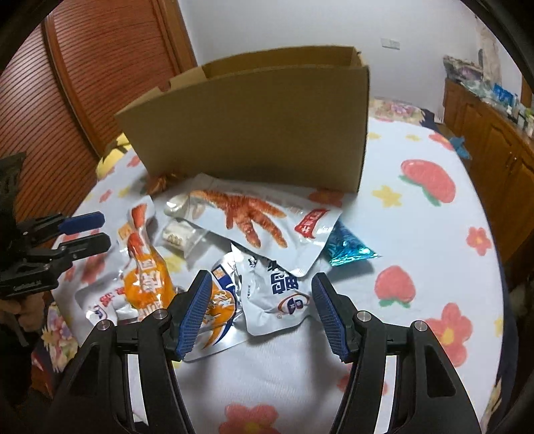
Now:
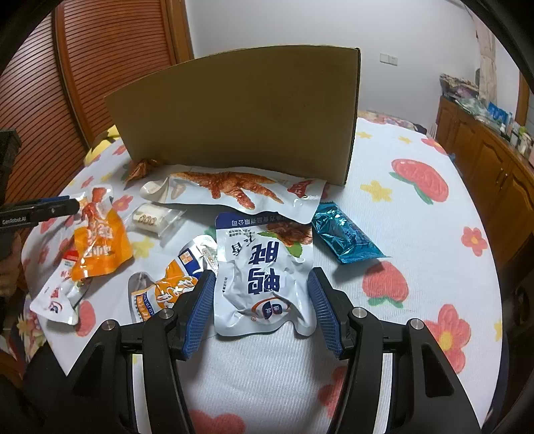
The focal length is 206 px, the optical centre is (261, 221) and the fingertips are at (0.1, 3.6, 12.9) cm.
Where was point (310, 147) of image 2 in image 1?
[323, 162]
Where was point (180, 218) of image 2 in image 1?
[205, 238]
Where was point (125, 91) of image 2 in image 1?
[134, 112]
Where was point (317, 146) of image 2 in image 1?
[330, 161]
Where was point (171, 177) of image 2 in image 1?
[191, 195]
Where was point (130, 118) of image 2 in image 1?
[143, 136]
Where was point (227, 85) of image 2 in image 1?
[240, 106]
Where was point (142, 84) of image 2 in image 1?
[153, 104]
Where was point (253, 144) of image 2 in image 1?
[268, 160]
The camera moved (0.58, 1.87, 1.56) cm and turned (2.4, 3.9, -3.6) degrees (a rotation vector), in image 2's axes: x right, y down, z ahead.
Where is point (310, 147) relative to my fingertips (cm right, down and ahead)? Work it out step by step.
In image 1: (323, 162)
Lens distortion: small
Without the rotation = (323, 162) rotated by (-2.4, -3.9, 3.6) degrees = (311, 176)
Disparity in y = 176 − 147 = 29 px
Pixels from centre = 176 − 221 = -45 px
Depth = (focal length × move down − pixels from centre × move ahead) ÷ disparity = (206 × 1.87 − (-45) × 1.56) ÷ 29 = (385.22 − (-70.2)) ÷ 29 = 455.42 ÷ 29 = 15.7 cm
Right of the camera ≈ 4.0 cm
Down from the camera ≈ -6.0 cm
Offset = (right, down, depth) − fingertips = (4.0, -6.0, 15.7) − (0.1, 3.6, 12.9) = (3.9, -9.6, 2.8) cm
Between the fingers? no
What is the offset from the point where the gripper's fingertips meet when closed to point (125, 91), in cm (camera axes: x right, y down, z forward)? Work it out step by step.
In image 1: (134, 112)
Lens distortion: too large to triangulate
Estimated depth ≈ 16.5 cm
Right of the camera ≈ -16.0 cm
Down from the camera ≈ -15.2 cm
Offset = (right, down, depth) − fingertips = (-16.0, -15.2, 16.5) − (0.1, 3.6, 12.9) = (-16.1, -18.8, 3.6) cm
Between the fingers? no
